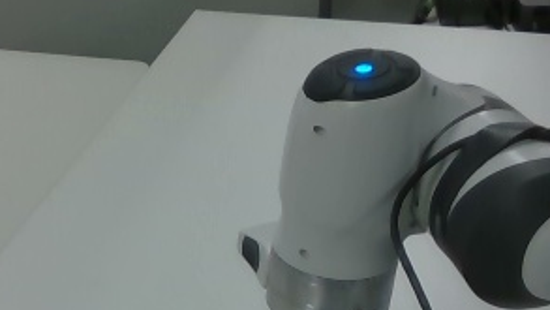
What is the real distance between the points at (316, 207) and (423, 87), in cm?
9.8
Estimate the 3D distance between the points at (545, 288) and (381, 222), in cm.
10.9
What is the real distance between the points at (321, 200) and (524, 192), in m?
0.12
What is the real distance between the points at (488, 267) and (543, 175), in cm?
6.2
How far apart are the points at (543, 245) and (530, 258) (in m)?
0.01
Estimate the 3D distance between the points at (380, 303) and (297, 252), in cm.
7.0
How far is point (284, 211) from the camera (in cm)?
76.8
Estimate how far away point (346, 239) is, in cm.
74.1
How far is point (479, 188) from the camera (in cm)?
69.5
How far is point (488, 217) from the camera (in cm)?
67.8
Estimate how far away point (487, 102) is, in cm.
75.1
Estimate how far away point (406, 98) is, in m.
0.69
